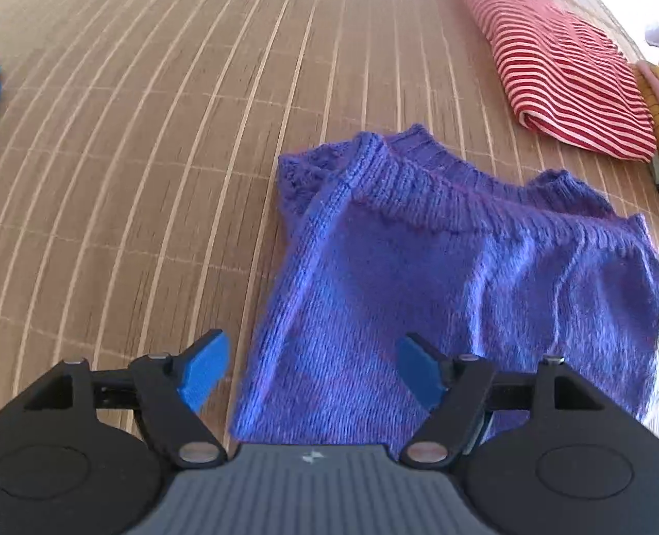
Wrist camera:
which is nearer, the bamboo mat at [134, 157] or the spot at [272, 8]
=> The bamboo mat at [134, 157] is closest.
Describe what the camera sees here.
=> A knitted purple garment lies on a brown slatted surface with pale lines running across it. A striped red and white cloth item sits near the top right, with a few other things partly in view at the edge. The black gripper with blue pads reaches in from the bottom.
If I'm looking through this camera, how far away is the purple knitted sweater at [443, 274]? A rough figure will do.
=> Roughly 20 centimetres from the viewpoint.
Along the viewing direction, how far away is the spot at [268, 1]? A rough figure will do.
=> Its depth is about 31 centimetres.
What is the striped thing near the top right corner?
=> It looks like a folded piece of clothing or cloth with red and white stripes.
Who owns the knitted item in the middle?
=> The photo can't tell me that.
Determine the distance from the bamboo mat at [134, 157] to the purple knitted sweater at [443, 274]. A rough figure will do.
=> Close to 21 centimetres.
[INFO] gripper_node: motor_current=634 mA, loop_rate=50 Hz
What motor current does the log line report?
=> 634 mA
